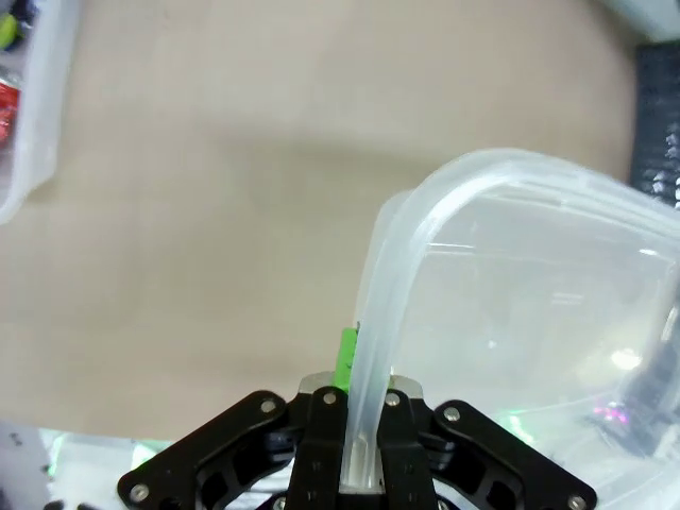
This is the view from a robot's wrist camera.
Operator: How far from the camera would you say the spot at (596, 101) is?
Robot: 382 mm.
Operator: Along the viewing direction, how far away is the spot at (205, 414)?
Robot: 372 mm.
Operator: What's the distance from my viewpoint to the spot at (623, 34)?
Robot: 364 mm.
Operator: Does the gap between the lens and the spot at (298, 152) exceed 500 mm? Reply YES or NO.
Robot: NO.
Operator: Measure the spot at (298, 152) to the spot at (120, 328), straight line.
Robot: 234 mm.
Operator: please estimate depth for the spot at (120, 328)
Robot: 323 mm.
Operator: Say whether the spot at (492, 78) is located less than 200 mm from the camera that shot this. Reply YES or NO.
Robot: NO.
